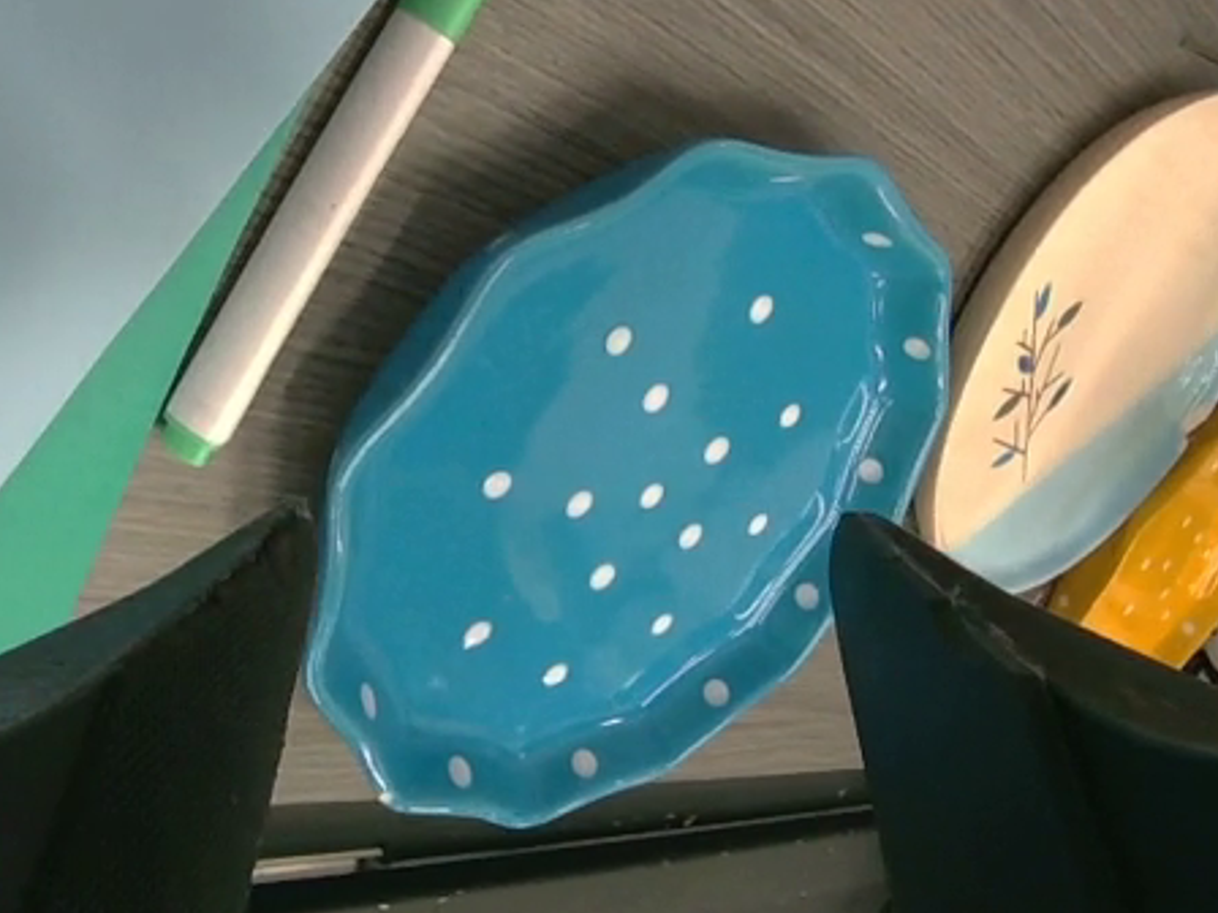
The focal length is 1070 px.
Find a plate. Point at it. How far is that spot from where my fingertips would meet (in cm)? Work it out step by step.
Where the fingertips would meet: at (579, 514), depth ≈ 14.9 cm
Plate: at (604, 460), depth ≈ 26.5 cm
Ahead = object depth - fingertip depth = 26.5 - 14.9 = 11.6 cm
Right of the fingertips ≈ 0.4 cm
Down from the fingertips ≈ 0.1 cm
Straight-line distance = √(ahead² + right² + down²) = √(11.6² + 0.4² + 0.1²) = 11.6 cm
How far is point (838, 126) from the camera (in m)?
0.27
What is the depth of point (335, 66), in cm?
19.0
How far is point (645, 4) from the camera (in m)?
0.22
